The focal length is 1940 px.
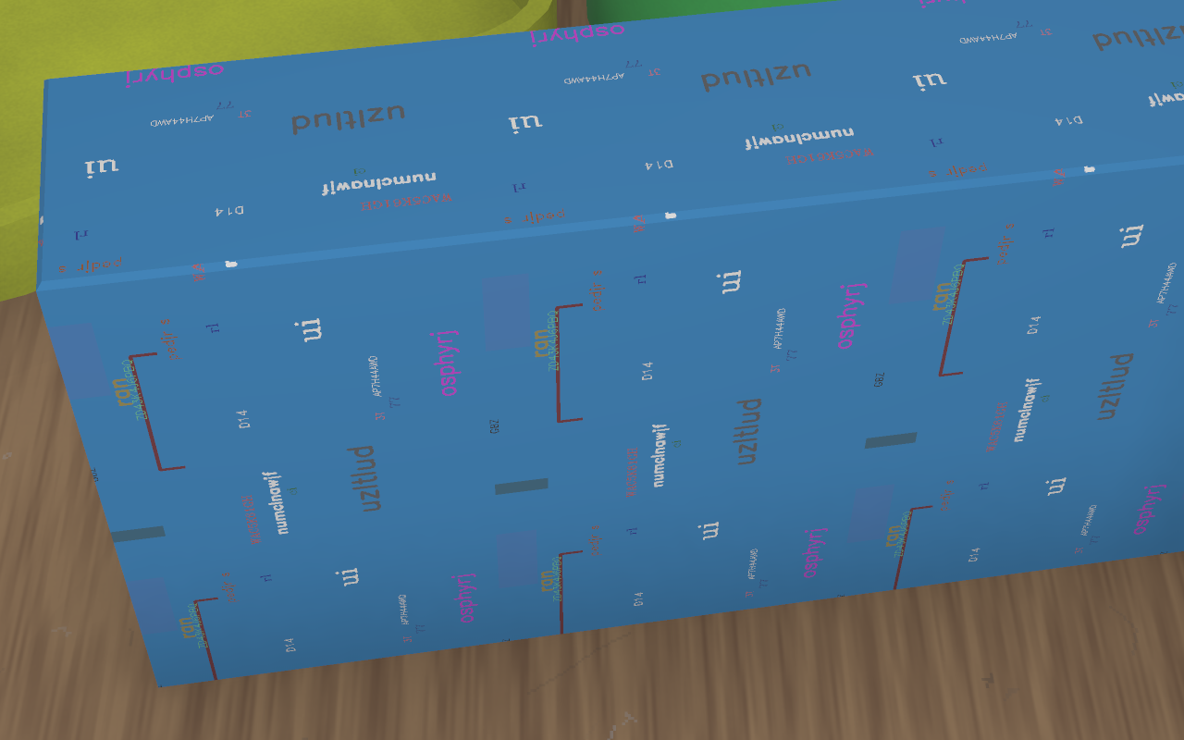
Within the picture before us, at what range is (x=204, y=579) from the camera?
0.930 ft

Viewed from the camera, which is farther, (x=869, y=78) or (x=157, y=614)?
(x=157, y=614)

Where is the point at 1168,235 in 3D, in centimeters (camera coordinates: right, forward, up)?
(7.7, 26.0, 1.8)

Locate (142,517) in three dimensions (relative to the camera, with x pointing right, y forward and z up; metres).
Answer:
(-0.063, 0.271, -0.021)

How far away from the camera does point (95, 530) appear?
32.4cm

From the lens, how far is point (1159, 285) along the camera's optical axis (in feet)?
0.879

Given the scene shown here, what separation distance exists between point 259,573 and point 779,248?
0.303 feet

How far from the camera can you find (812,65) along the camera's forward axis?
0.262m

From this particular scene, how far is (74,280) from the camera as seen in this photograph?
23.5 centimetres

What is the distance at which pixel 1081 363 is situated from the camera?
0.913 feet

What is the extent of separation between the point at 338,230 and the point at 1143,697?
5.89 inches

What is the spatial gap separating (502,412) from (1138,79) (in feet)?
0.317

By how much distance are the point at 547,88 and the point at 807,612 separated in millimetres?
103

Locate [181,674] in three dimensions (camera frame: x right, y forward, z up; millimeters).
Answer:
(-64, 301, -47)

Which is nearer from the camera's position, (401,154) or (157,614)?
(401,154)

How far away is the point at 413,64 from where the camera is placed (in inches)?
10.30

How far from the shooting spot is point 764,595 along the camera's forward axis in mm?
310

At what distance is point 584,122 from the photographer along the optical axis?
0.834 ft

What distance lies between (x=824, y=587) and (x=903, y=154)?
8.8cm
